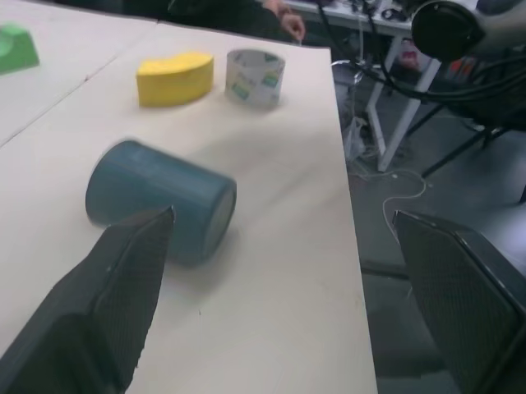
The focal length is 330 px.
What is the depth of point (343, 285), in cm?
27.3
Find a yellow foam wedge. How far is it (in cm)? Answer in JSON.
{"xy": [158, 86], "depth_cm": 43.6}
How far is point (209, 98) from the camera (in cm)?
49.1
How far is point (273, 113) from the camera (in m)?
0.477
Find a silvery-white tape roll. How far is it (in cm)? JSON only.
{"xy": [255, 71], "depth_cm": 45.8}
